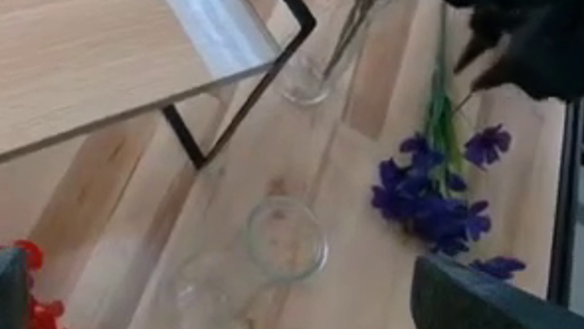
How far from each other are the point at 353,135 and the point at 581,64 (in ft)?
0.569

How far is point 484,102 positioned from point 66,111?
46.4 cm

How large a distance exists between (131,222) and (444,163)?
0.265 meters

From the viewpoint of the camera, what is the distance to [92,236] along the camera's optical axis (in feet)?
1.396

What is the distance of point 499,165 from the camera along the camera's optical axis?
630mm

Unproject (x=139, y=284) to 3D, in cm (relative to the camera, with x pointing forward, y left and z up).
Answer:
(42.7, 10.4, -8.2)

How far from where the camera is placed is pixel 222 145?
46.0 centimetres

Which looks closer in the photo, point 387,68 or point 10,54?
point 10,54

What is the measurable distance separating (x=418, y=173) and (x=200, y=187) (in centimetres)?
18.1

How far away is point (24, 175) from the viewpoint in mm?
422

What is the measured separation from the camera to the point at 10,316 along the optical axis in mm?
90

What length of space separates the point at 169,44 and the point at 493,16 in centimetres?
28.9

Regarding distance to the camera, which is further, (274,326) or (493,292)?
(274,326)

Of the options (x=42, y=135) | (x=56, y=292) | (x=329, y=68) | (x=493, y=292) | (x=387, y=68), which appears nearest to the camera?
(x=493, y=292)

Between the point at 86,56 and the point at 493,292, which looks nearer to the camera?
the point at 493,292

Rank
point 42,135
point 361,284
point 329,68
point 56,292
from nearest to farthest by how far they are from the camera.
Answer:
1. point 42,135
2. point 56,292
3. point 361,284
4. point 329,68

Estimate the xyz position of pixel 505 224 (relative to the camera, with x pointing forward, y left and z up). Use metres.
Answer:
(0.600, -0.182, -0.053)

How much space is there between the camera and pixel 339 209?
0.529m

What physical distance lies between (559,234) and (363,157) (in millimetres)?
199

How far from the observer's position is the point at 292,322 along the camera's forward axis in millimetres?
466

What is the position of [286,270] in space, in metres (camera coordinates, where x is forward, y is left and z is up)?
(0.324, 0.004, -0.053)

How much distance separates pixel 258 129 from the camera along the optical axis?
20.78 inches

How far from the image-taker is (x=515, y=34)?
51.3cm
